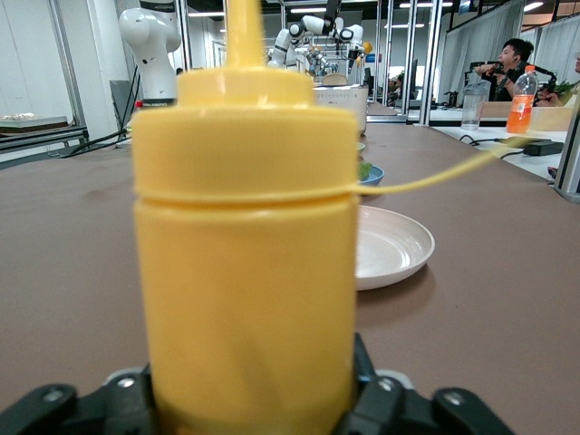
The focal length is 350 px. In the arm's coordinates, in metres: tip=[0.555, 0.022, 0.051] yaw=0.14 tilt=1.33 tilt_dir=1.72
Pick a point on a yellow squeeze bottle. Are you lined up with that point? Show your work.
Yellow squeeze bottle: at (246, 206)
Going straight down, the gripper lands at: (274, 433)
Offset right in the image ≈ 0.003 m
Offset up in the image ≈ -0.057 m, after correcting for the viewing angle (in raw pixels, the point is above the landing spot)
Image right, in the arm's axes = (cos(yaw), sin(yaw)) = (cos(0.14), sin(0.14)) = (0.990, 0.140)
Image up, in the arm's axes = (-sin(yaw), cos(yaw)) = (-0.140, 0.990)
Move = offset right × image right + offset up × image up = 0.003 × (0.990, 0.140) + (-0.057) × (-0.140, 0.990) = (0.011, -0.056) m
New position = tip + move = (0.555, 0.022) + (0.011, -0.056) = (0.566, -0.034) m
Distance to move = √(0.011² + (-0.056)²) = 0.057 m
Lined up (within 0.02 m)? 0.057 ≥ 0.02, so no
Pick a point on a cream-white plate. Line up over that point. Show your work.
Cream-white plate: at (395, 245)
Going straight down, the gripper lands at: (274, 433)
Offset right in the image ≈ 0.126 m
Offset up in the image ≈ 0.220 m
Image right, in the arm's axes = (cos(yaw), sin(yaw)) = (cos(0.14), sin(0.14)) = (0.990, 0.140)
Image up, in the arm's axes = (-sin(yaw), cos(yaw)) = (-0.140, 0.990)
Move = offset right × image right + offset up × image up = 0.126 × (0.990, 0.140) + 0.220 × (-0.140, 0.990) = (0.094, 0.235) m
New position = tip + move = (0.555, 0.022) + (0.094, 0.235) = (0.649, 0.257) m
Distance to move = √(0.094² + 0.235²) = 0.253 m
Lined up before the move (within 0.02 m)? 0.253 ≥ 0.02, so no
